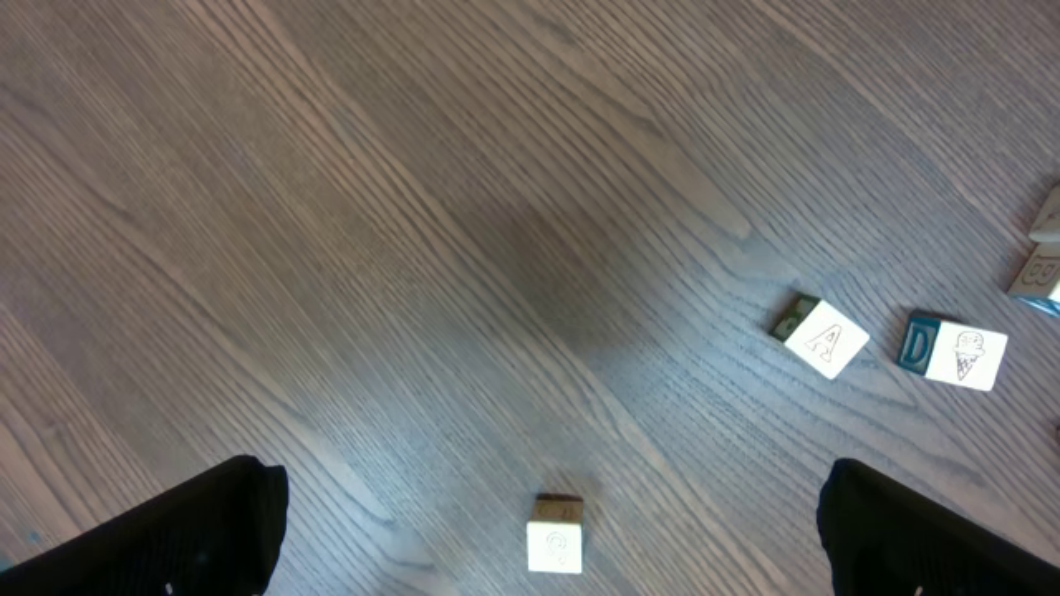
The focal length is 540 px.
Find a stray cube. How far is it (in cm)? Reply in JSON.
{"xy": [554, 527], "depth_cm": 30.1}
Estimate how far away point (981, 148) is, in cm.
27.6
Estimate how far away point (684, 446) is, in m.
0.314
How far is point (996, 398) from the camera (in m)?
0.286
